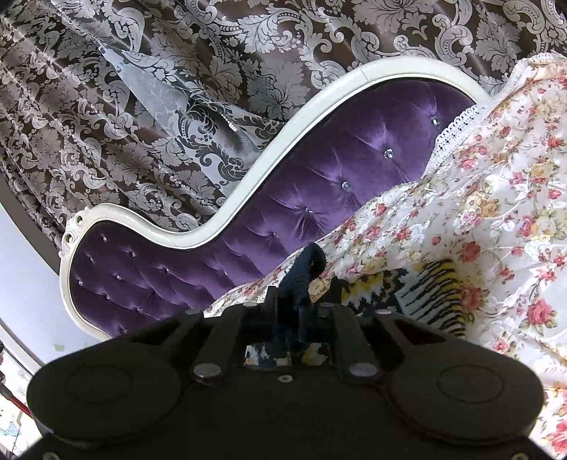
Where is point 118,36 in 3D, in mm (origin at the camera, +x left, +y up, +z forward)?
(268, 312, 266)

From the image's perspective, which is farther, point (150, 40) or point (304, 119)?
point (304, 119)

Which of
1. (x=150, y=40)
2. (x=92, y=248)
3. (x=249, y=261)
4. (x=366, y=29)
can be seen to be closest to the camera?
(x=150, y=40)

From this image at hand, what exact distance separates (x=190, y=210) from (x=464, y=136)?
0.621 metres

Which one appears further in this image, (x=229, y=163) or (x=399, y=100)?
(x=229, y=163)

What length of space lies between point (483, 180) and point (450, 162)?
9.7 cm

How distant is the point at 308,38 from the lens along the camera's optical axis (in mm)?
354

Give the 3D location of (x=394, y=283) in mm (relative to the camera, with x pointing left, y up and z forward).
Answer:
(-112, -54, 257)

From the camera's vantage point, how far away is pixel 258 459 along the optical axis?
1.29 inches

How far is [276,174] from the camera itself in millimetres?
481

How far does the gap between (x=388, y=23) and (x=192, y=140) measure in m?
0.416

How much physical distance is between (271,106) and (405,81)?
10.01 inches

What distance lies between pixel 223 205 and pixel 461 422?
580 millimetres

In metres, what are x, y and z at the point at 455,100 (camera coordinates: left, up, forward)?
(-0.274, 0.216, 0.327)

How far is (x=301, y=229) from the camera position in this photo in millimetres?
500

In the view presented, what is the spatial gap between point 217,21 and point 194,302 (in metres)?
0.676

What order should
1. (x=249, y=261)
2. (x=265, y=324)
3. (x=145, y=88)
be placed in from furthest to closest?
(x=249, y=261), (x=145, y=88), (x=265, y=324)

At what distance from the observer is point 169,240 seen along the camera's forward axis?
0.674 m

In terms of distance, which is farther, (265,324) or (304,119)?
(304,119)

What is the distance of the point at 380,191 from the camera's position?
16.69 inches

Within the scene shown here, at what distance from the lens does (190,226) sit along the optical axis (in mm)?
660

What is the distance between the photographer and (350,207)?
0.450m

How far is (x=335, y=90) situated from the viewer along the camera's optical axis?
39.1cm
